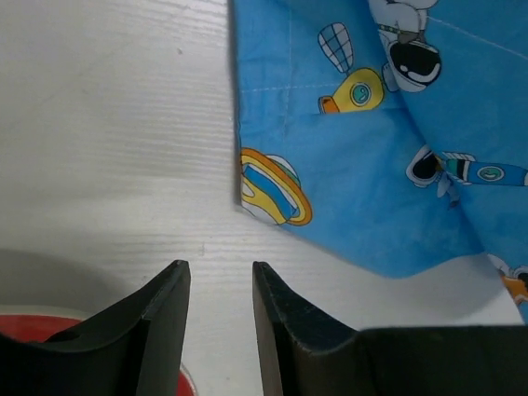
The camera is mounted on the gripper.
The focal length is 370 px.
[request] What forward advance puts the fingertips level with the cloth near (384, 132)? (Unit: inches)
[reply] Around 3.4 in to go.
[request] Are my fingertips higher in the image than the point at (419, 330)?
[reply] Yes.
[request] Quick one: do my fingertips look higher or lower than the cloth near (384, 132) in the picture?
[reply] The fingertips are lower in the picture.
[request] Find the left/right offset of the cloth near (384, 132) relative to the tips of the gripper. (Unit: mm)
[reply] Just about 91 mm right.
